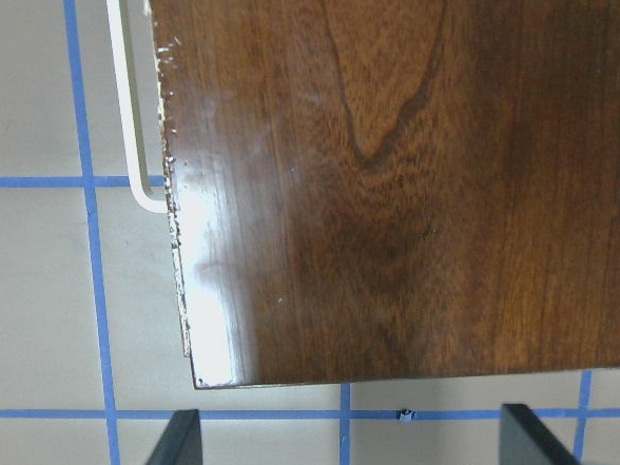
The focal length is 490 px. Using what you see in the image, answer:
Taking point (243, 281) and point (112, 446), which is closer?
point (243, 281)

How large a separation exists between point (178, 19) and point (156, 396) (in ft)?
1.273

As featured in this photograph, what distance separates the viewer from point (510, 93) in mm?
236

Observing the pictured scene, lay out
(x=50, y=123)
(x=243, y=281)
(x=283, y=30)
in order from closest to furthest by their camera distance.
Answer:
(x=283, y=30), (x=243, y=281), (x=50, y=123)

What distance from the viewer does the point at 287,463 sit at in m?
0.506

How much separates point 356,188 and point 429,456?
0.375 m

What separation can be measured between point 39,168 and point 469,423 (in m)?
0.489

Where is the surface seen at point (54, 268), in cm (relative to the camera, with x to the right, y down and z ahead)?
(-24.8, 3.5, 47.4)

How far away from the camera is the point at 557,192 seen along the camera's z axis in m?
0.244

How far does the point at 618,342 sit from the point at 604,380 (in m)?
0.282

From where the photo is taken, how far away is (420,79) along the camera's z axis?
235mm

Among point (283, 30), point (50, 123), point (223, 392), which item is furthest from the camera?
point (223, 392)

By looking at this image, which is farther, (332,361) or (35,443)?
(35,443)

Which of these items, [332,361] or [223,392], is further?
[223,392]

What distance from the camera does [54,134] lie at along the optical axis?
452 mm

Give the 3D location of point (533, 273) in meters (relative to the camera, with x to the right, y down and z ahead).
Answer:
(0.115, 0.021, 0.252)

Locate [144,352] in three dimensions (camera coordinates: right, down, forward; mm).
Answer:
(-165, 120, 487)

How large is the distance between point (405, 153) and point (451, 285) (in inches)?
2.85

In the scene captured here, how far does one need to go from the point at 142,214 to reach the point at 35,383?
21.2cm

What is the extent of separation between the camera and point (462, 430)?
19.53 inches

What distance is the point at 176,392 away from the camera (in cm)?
49.4

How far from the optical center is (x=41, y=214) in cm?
46.5

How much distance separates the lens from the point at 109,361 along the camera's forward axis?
0.489 meters
